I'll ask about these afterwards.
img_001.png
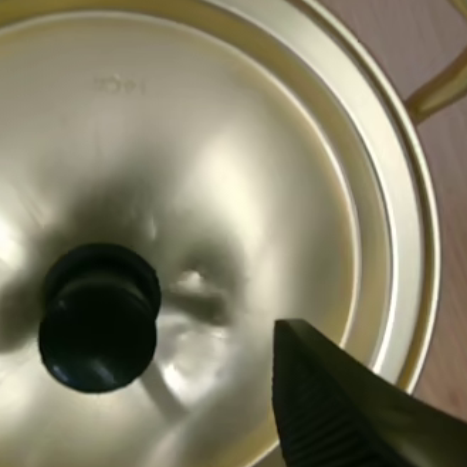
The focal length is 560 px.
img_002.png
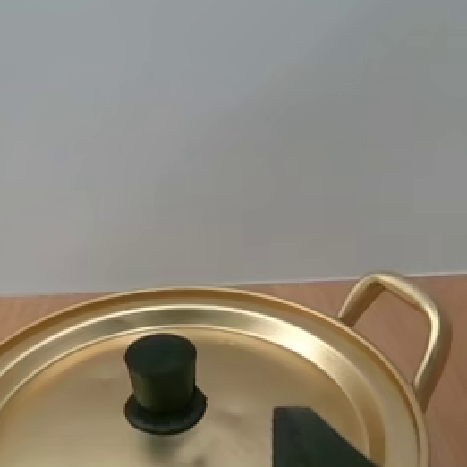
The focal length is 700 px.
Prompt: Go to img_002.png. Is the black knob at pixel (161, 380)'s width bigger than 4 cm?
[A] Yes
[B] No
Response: B

